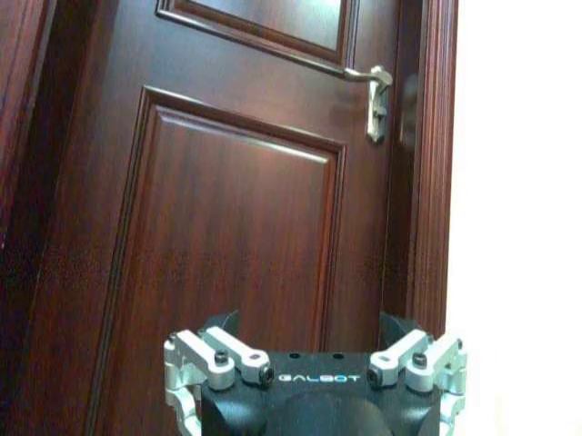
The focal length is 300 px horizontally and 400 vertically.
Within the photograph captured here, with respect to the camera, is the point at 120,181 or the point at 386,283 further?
the point at 386,283

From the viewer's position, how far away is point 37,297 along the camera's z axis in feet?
1.826

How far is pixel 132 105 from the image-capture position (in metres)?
0.627

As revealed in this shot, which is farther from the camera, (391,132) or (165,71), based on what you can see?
(391,132)

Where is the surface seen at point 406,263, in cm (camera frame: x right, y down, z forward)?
(23.4, 6.4, 62.2)

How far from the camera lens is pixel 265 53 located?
0.700m

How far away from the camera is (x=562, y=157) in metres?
0.731

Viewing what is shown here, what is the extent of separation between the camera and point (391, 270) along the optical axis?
66.7 cm

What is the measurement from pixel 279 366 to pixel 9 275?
0.589 m

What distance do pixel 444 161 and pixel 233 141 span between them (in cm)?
45.9

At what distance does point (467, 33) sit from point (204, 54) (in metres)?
0.629

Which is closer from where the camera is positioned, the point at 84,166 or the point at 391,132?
the point at 84,166

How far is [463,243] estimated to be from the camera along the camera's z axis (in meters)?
0.640

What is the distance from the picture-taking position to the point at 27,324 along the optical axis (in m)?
0.547

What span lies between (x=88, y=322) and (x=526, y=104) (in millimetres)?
1055

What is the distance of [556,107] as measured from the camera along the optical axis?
0.745 meters

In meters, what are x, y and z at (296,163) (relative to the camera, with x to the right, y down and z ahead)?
(0.003, -0.104, 0.690)

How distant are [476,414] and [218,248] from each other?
23.67 inches

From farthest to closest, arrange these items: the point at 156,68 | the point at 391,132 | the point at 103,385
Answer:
1. the point at 391,132
2. the point at 156,68
3. the point at 103,385

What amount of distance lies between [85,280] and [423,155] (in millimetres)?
713

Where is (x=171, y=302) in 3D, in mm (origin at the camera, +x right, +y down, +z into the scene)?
(-257, 124, 613)

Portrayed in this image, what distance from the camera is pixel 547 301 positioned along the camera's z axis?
0.674 metres

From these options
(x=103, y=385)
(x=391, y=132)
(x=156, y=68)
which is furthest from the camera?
(x=391, y=132)
